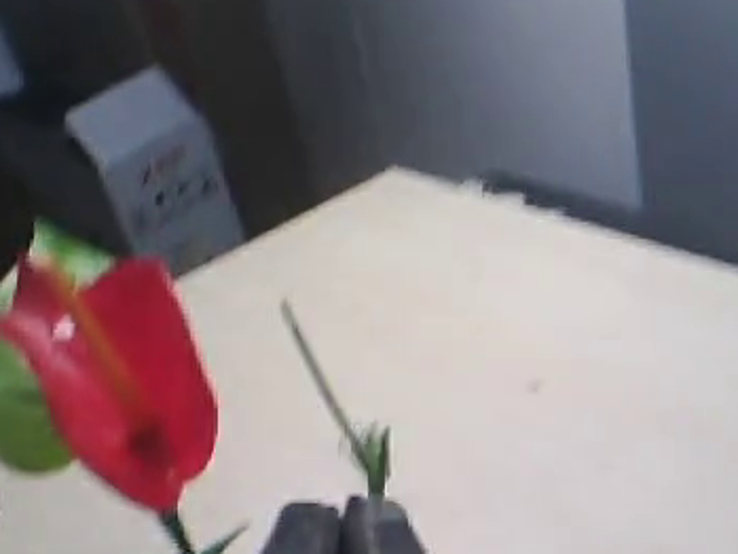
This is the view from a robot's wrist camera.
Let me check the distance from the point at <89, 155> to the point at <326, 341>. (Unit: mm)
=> 1035
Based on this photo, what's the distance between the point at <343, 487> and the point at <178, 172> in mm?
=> 1269
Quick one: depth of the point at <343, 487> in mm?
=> 707
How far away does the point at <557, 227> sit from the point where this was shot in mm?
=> 987
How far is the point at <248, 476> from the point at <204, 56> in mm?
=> 1414
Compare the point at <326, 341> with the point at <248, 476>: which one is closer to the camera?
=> point at <248, 476>
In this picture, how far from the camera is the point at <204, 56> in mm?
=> 2014
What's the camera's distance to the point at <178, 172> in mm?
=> 1887
